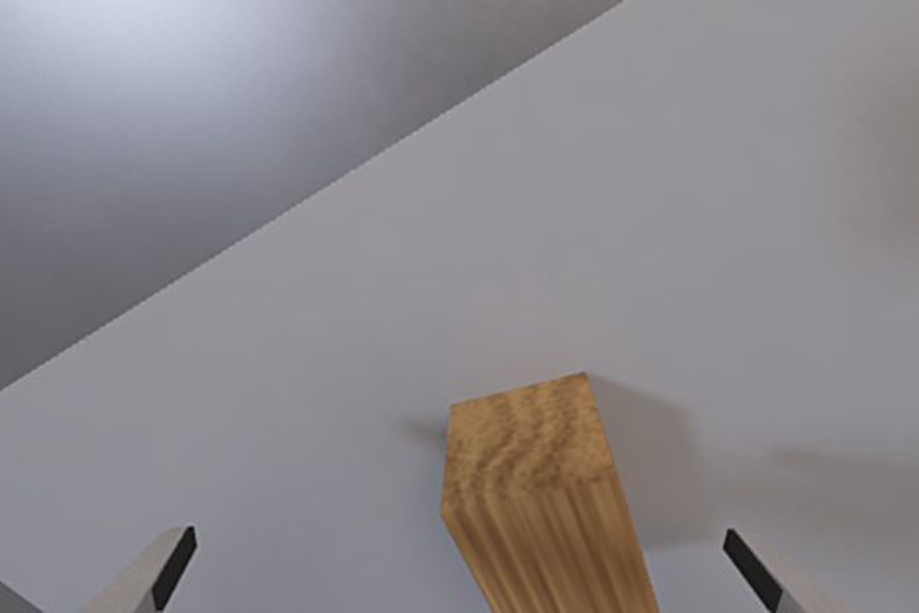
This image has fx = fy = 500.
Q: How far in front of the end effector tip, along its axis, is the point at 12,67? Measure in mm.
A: 45 millimetres
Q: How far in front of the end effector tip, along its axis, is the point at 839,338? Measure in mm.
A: 28 millimetres
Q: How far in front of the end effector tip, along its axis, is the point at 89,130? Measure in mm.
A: 46 millimetres
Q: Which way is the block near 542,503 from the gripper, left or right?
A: Right
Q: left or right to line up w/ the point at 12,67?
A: Left
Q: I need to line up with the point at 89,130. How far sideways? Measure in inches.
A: Left by 3 inches
